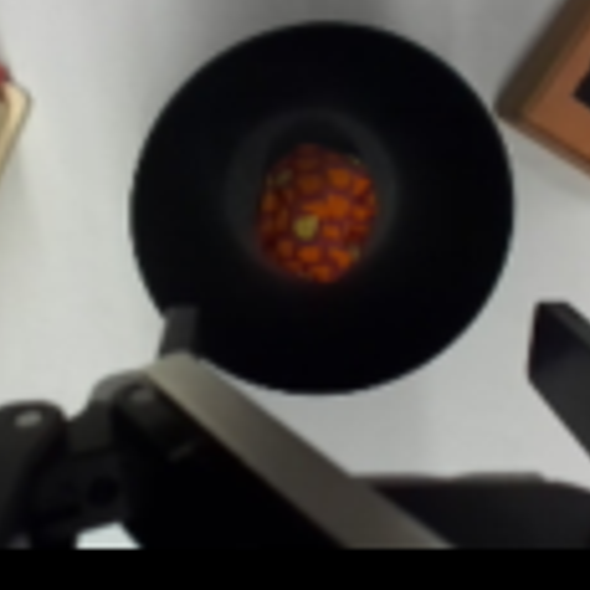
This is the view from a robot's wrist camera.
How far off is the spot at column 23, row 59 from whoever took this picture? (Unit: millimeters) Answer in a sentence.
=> The distance from the camera to the spot at column 23, row 59 is 307 millimeters.
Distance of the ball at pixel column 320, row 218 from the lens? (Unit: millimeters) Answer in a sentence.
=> The z-distance from the camera to the ball at pixel column 320, row 218 is 326 millimeters.
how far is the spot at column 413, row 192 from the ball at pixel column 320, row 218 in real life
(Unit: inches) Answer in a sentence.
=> A straight line from the ball at pixel column 320, row 218 to the spot at column 413, row 192 would be 2.1 inches long.
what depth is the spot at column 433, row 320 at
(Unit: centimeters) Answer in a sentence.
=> The camera is separated from the spot at column 433, row 320 by 31.5 centimeters.
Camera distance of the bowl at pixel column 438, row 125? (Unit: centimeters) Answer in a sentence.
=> Seen from the camera, the bowl at pixel column 438, row 125 lies at a depth of 30.1 centimeters.
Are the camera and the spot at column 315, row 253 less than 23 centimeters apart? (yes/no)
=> no
